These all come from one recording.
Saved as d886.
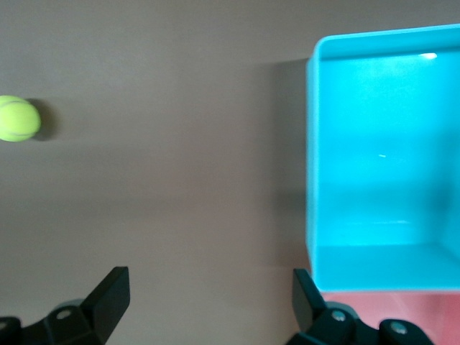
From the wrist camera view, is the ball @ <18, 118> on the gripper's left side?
yes
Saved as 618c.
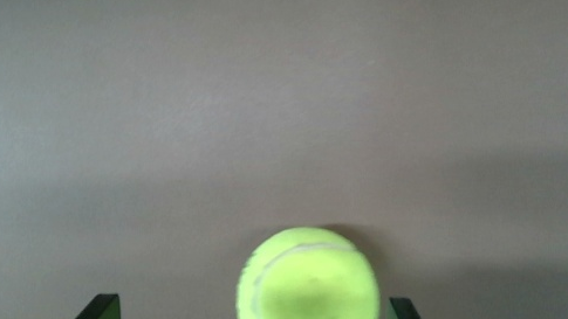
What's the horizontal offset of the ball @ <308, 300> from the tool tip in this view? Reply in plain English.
2.1 cm right.
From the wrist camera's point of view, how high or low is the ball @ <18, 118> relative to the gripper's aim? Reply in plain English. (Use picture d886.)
11.0 cm up in the tool frame.
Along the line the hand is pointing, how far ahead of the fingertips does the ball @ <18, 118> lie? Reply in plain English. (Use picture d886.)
Close to 23.8 cm.
